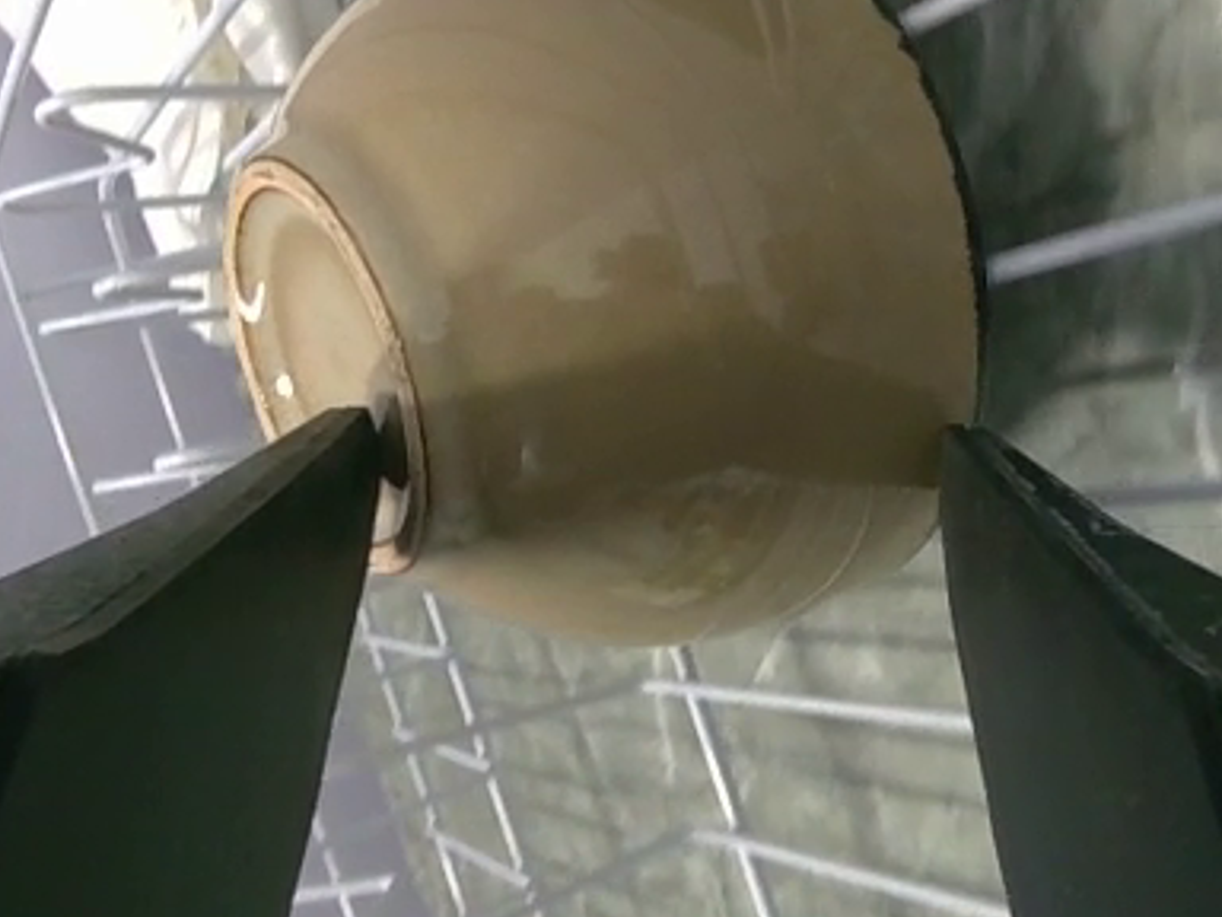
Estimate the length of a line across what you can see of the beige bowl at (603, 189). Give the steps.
Physical size ≈ 9.4 cm
Edges: (241, 349), (956, 181)
Size in the image = √((956 − 241)² + (349 − 181)²) = 734 px
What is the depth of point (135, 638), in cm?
8.2
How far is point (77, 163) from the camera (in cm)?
50.2
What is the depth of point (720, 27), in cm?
13.6
